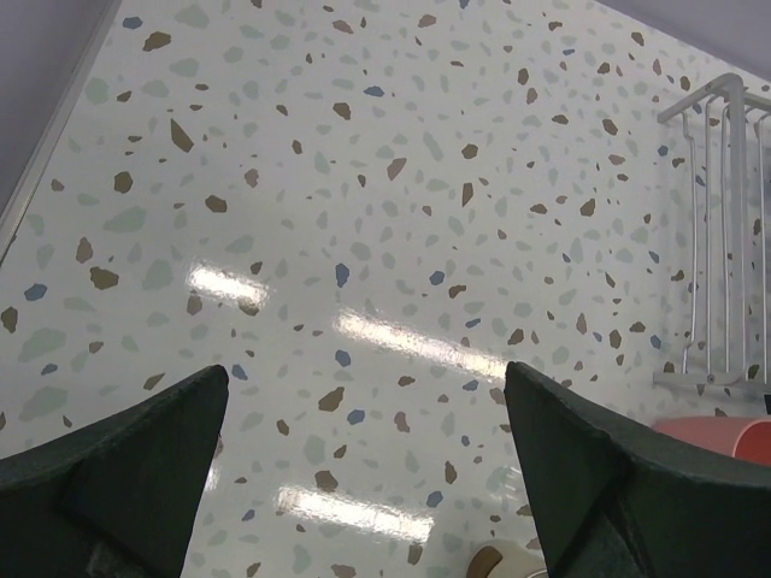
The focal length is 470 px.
| the coral-red cup seen at x=711, y=434 distance from lens | 0.391 meters |
| hand lateral shift for the coral-red cup seen at x=711, y=434 | Right: 0.277 meters |
